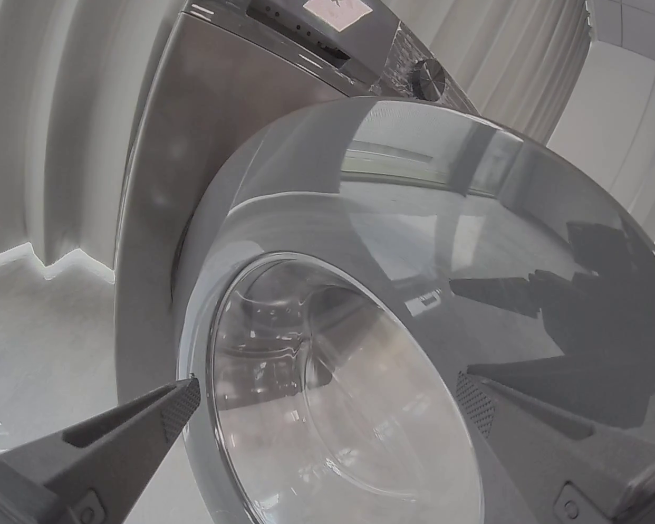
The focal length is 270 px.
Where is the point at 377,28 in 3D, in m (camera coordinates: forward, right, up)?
(0.240, 0.058, 0.258)

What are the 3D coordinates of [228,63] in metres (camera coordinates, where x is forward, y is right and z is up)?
(0.202, -0.090, 0.180)

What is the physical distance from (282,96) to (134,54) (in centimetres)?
54.5

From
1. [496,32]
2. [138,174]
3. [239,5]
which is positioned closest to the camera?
[239,5]

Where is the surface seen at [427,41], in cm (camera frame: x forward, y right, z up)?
(80.1, 38.2, 81.5)

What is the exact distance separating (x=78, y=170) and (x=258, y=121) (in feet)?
2.189

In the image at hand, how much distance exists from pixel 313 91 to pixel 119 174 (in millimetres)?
622

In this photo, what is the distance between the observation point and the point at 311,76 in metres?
0.247

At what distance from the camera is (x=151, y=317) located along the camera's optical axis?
333 mm

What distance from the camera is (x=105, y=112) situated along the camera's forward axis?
19.60 inches

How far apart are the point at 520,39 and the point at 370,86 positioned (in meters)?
1.583

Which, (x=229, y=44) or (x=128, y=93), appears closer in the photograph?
(x=229, y=44)

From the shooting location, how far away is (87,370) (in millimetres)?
489

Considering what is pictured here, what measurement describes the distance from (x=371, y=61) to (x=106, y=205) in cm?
75.8

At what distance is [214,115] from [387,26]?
220 mm

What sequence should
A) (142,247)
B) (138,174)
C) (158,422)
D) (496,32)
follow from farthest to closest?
(496,32)
(142,247)
(138,174)
(158,422)

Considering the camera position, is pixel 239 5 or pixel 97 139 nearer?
pixel 239 5

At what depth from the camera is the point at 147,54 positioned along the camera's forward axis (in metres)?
0.450

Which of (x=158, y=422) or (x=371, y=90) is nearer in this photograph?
(x=158, y=422)

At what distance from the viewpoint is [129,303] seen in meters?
0.303

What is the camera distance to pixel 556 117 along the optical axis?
177.5cm

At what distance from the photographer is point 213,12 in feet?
0.548

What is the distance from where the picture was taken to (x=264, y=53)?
0.691ft
